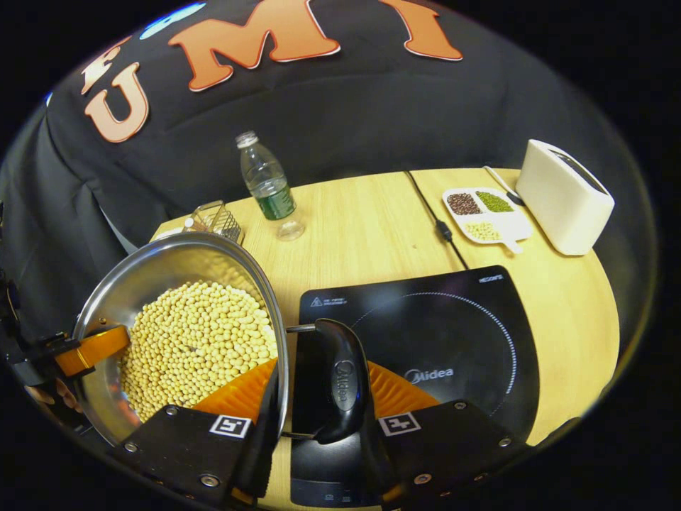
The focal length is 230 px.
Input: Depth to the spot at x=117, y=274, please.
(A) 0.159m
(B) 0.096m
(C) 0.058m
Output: (A) 0.159m
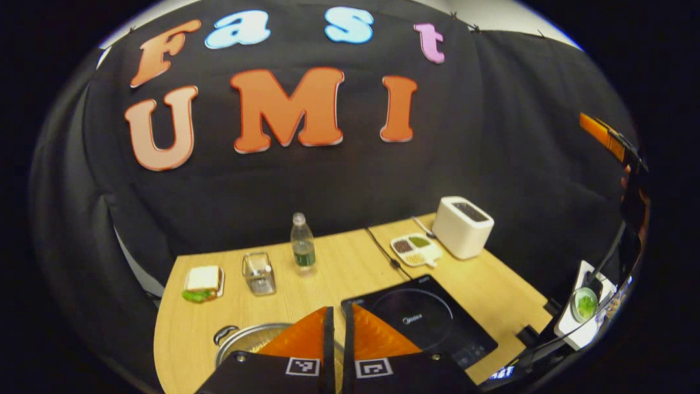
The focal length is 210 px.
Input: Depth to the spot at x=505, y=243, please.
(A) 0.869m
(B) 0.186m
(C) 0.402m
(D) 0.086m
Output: (A) 0.869m
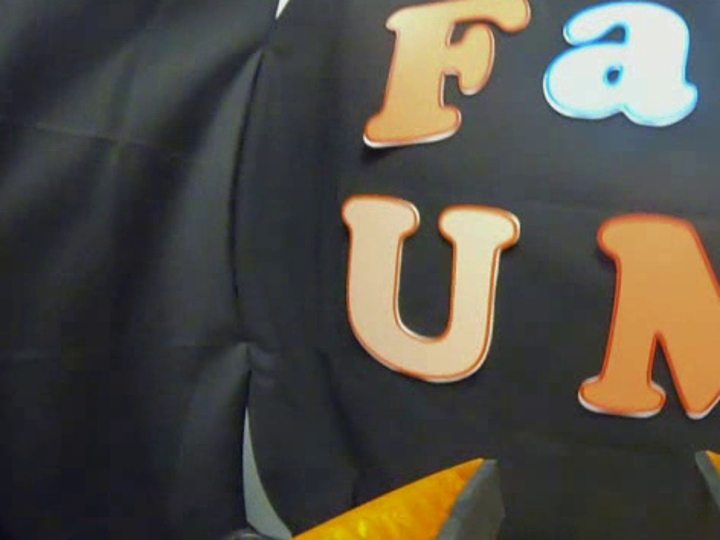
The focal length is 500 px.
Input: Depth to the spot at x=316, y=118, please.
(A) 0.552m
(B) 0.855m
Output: (B) 0.855m
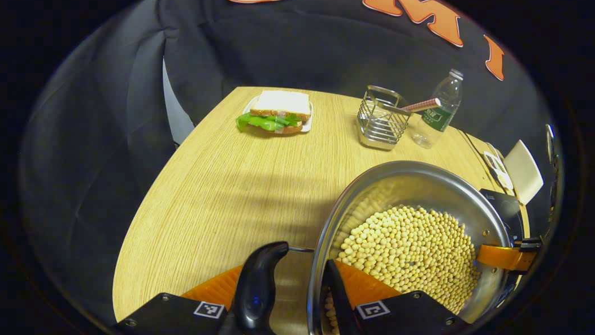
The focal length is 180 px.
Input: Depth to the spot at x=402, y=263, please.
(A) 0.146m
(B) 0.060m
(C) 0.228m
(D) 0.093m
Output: (A) 0.146m
